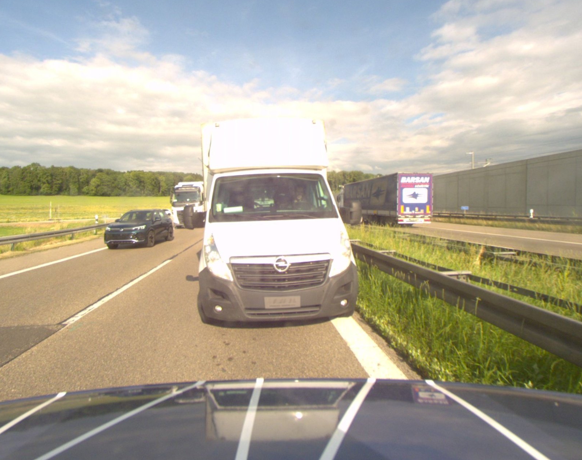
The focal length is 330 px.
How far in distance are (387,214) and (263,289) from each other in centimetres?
2380

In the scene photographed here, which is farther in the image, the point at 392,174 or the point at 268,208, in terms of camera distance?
the point at 392,174

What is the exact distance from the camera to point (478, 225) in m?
28.7

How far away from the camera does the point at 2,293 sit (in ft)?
22.2

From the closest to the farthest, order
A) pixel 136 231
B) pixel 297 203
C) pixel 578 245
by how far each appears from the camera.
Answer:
pixel 297 203 → pixel 136 231 → pixel 578 245

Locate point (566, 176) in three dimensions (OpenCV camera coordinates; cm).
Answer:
(2162, -433, 2829)

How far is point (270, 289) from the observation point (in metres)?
3.69

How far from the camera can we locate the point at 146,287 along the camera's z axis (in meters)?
6.92

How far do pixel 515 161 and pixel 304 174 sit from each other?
3572 centimetres

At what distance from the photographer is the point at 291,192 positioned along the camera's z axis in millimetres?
5893

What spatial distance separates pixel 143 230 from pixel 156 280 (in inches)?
248

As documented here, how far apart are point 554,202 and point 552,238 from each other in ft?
47.9

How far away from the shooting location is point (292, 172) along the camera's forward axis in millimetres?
4945

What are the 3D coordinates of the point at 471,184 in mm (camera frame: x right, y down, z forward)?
(20287, -5333, 39703)

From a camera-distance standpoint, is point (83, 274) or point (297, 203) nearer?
point (297, 203)

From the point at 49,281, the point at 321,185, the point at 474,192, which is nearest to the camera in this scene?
the point at 321,185

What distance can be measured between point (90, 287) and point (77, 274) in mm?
2030

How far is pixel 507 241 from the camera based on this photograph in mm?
16573

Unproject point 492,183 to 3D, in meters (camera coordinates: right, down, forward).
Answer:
(20.67, -4.97, 36.34)

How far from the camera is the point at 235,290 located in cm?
362

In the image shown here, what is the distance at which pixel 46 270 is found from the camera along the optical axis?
30.5 ft

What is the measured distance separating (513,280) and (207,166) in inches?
203

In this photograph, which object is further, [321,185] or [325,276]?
[321,185]
